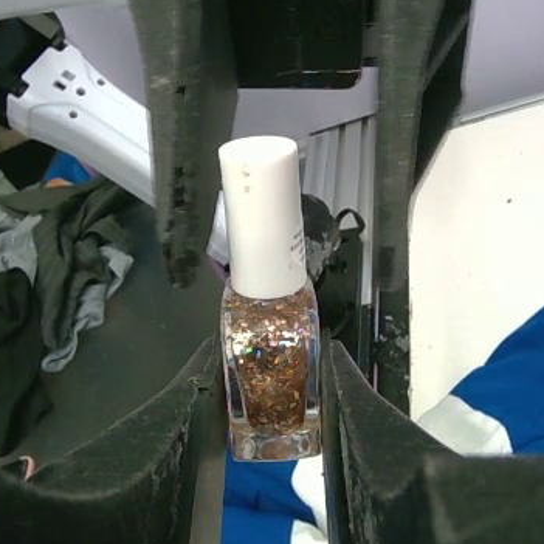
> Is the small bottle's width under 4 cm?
Yes
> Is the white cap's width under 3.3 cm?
Yes
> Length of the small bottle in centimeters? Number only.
6.7
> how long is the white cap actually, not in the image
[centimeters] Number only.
3.2
